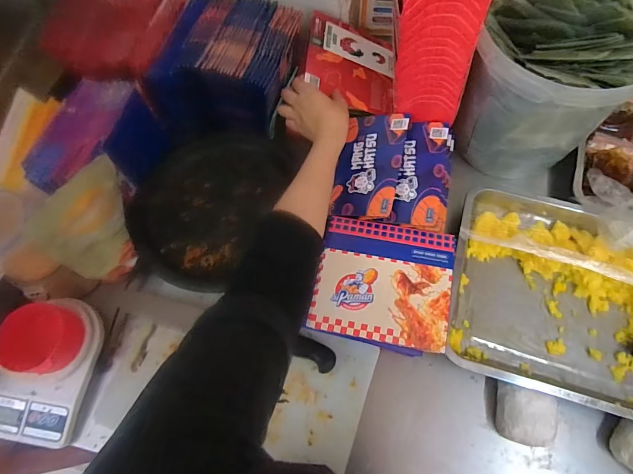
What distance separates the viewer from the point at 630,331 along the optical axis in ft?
1.775

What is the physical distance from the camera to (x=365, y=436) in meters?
0.520

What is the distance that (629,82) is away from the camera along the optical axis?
447 mm

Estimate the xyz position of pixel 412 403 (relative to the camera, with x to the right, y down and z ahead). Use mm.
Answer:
(139, 239, 532)

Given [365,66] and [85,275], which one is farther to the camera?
[365,66]

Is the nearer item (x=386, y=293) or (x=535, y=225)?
(x=386, y=293)

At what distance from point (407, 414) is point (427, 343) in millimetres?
132

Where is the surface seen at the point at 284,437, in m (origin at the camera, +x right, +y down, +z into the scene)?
(-0.043, 0.275, 0.516)

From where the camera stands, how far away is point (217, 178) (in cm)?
65.7

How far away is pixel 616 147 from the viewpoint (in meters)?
0.595

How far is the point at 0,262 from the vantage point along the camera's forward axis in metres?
0.486

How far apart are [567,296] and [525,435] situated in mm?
231

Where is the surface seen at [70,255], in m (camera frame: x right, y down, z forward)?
(-0.336, 0.025, 0.534)

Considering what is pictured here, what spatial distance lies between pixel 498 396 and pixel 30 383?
2.181 ft

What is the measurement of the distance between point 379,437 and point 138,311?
1.371 feet

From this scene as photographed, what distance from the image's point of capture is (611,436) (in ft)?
1.609

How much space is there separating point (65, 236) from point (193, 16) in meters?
0.391

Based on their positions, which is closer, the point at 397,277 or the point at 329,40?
the point at 397,277

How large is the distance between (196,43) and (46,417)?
592 millimetres

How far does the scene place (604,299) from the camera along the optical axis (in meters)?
0.562

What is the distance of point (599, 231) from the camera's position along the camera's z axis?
55.4 cm
